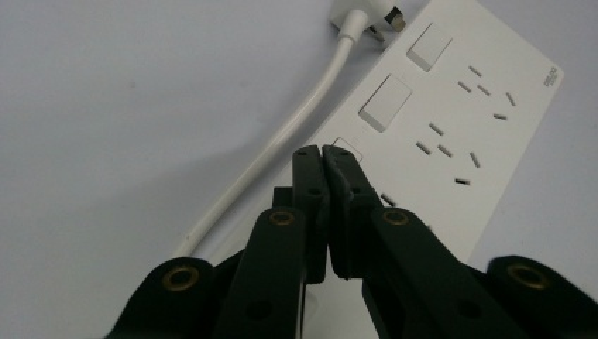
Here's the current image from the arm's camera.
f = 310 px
object width the rocker switch @ (385, 103) (centimetres): 1.4
direct distance the plug @ (371, 17)–the rocker switch @ (385, 103) (centimetres): 5.1
